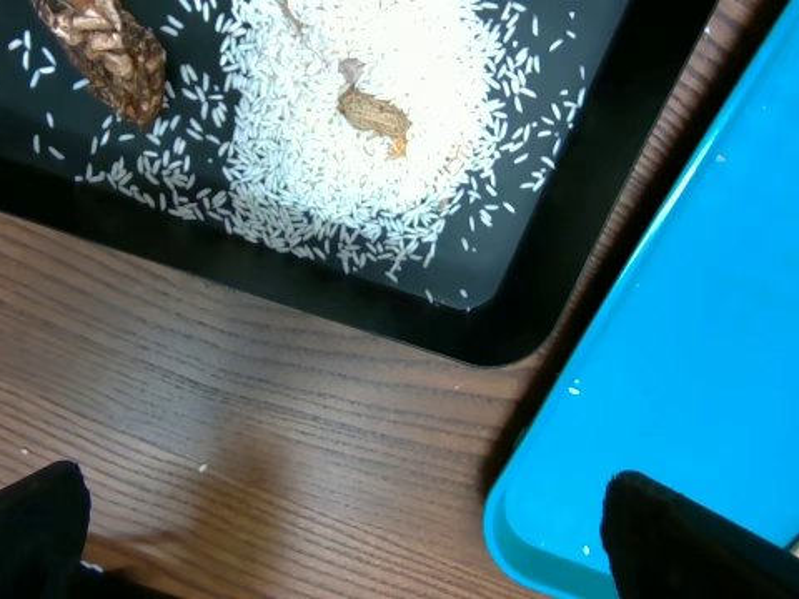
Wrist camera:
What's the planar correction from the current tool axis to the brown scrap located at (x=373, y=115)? Right by 10 millimeters / up by 45 millimeters
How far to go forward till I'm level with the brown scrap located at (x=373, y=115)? Approximately 146 millimeters
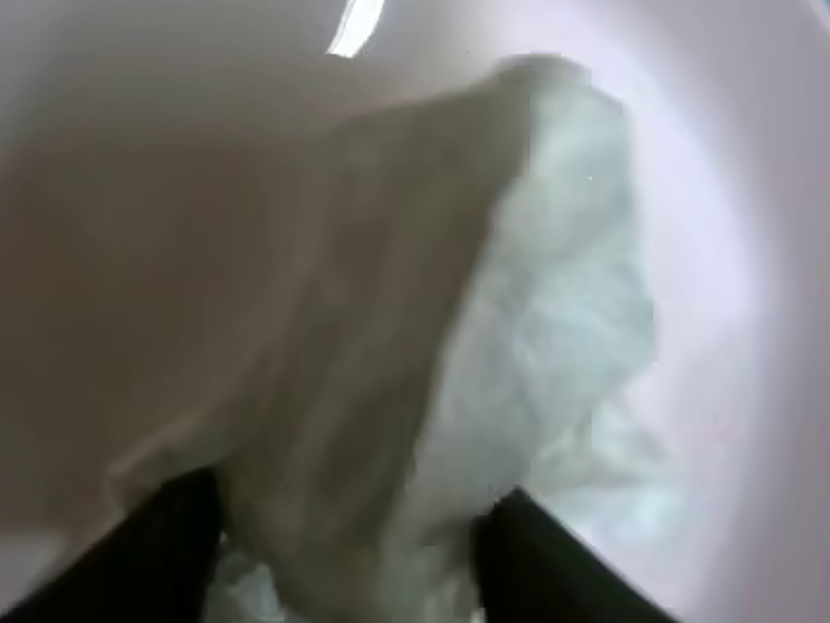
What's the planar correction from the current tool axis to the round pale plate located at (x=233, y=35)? Left by 14 millimeters / up by 65 millimeters
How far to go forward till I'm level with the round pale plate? Approximately 17 millimeters
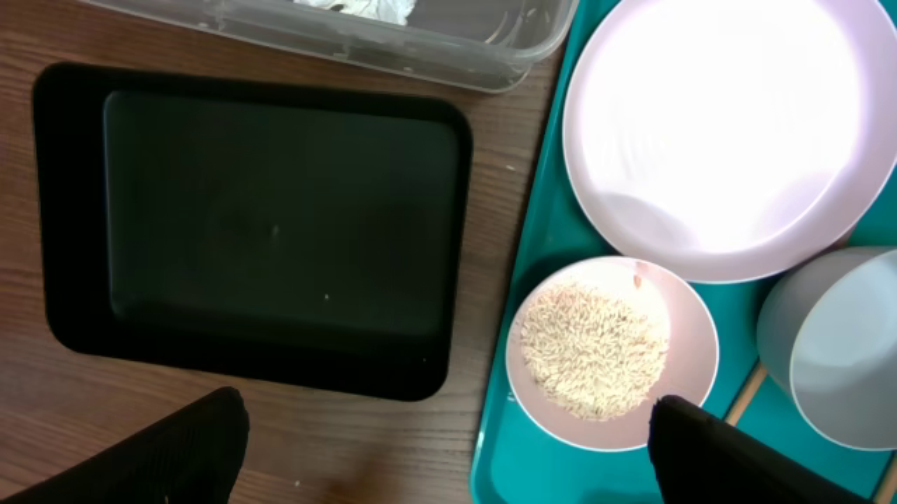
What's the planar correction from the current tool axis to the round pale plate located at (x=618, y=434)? Right by 104 millimeters / down by 151 millimeters
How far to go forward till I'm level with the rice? Approximately 172 millimeters
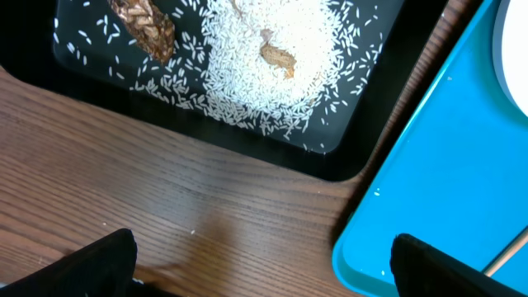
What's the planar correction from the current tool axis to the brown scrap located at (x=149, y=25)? Left by 78 millimeters / up by 68 millimeters
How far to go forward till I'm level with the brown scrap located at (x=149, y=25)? Approximately 128 millimeters
